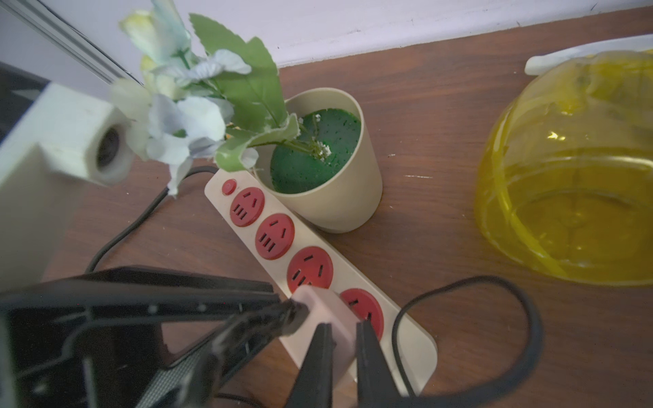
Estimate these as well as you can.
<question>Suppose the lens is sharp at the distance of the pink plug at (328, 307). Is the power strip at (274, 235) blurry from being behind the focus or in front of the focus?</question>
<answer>behind the focus</answer>
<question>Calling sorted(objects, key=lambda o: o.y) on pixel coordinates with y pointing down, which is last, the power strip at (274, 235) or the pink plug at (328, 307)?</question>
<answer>the pink plug</answer>
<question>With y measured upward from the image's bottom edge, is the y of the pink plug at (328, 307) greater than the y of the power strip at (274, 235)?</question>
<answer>no</answer>
